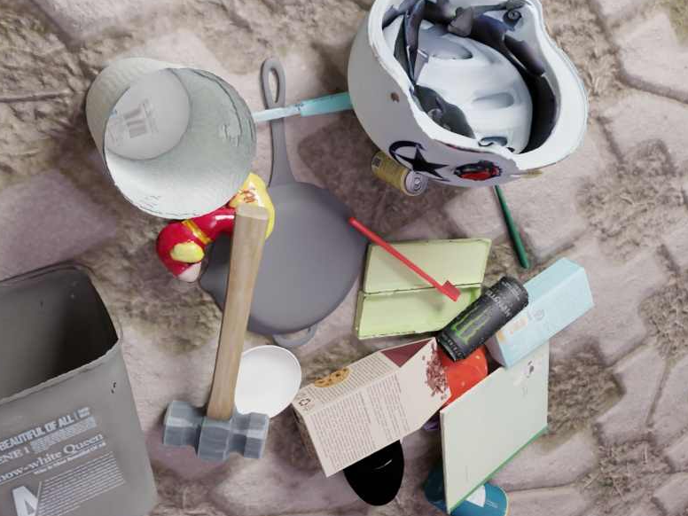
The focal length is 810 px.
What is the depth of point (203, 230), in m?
0.838
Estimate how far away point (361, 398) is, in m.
1.037
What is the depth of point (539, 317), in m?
1.163
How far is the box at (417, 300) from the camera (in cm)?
108.2
